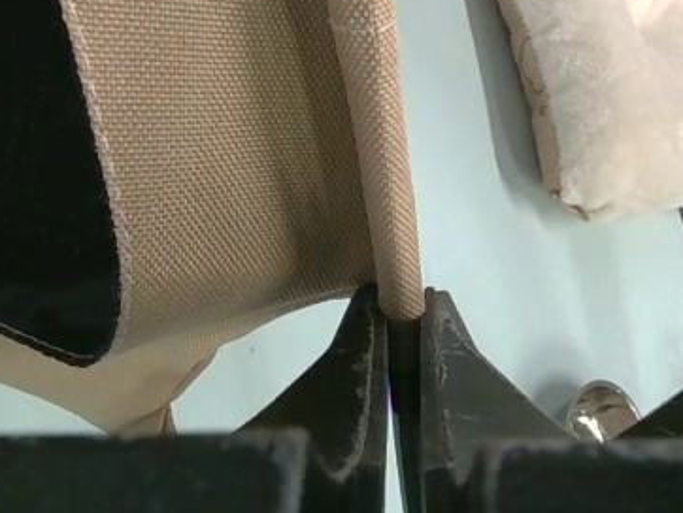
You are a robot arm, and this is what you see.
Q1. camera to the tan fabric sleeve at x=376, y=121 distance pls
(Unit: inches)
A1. The distance from the camera to the tan fabric sleeve at x=376, y=121 is 4.2 inches.

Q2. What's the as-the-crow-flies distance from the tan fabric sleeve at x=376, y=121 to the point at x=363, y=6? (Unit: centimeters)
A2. The distance from the tan fabric sleeve at x=376, y=121 to the point at x=363, y=6 is 1.7 centimeters.

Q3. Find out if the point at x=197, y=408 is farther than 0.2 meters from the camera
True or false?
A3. true

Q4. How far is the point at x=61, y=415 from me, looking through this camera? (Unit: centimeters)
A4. The distance from the camera to the point at x=61, y=415 is 35.7 centimeters.

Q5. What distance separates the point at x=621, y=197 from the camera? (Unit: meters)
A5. Relative to the camera, the point at x=621, y=197 sits at a depth of 0.583 meters.

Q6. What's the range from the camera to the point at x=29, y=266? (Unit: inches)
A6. From where the picture was taken, the point at x=29, y=266 is about 6.0 inches away.

